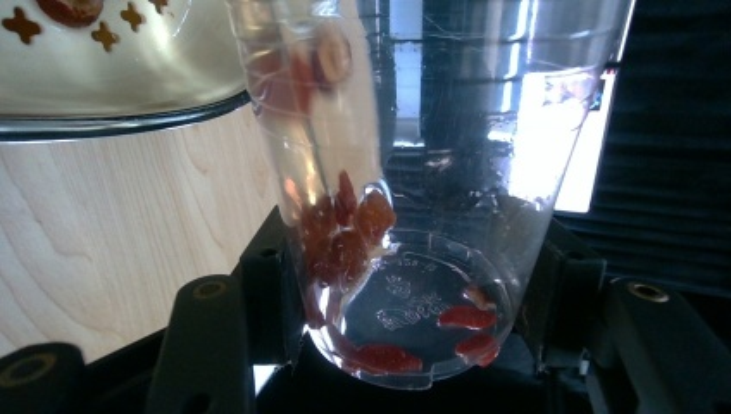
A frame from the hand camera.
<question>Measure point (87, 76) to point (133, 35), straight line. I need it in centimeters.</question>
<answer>~2.0 cm.</answer>
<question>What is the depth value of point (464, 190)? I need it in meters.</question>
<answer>~0.065 m.</answer>
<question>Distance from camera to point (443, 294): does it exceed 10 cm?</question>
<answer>Nope.</answer>
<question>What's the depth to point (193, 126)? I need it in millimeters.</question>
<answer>~262 mm.</answer>
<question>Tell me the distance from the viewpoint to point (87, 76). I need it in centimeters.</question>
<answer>~9.4 cm.</answer>
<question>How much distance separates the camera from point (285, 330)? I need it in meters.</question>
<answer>~0.076 m.</answer>
